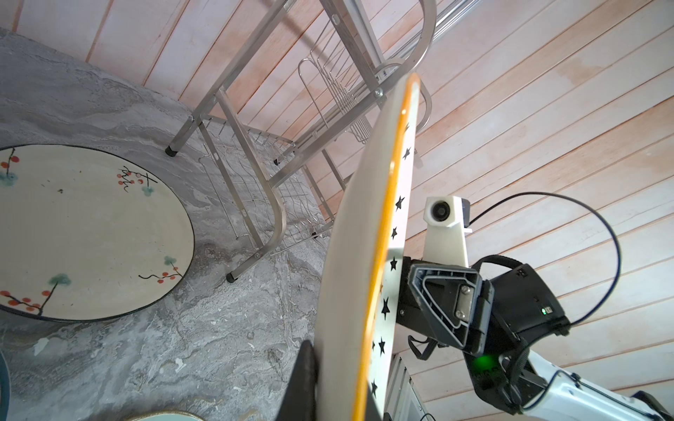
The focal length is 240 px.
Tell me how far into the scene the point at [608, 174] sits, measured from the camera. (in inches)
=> The depth is 21.5 in.
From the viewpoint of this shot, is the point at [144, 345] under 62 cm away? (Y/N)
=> Y
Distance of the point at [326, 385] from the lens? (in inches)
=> Around 2.6 in.
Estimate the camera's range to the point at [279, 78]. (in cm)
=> The point at [279, 78] sits about 58.4 cm away.
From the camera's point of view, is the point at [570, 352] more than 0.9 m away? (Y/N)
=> N
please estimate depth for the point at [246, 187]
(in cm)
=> Depth: 52.7 cm.
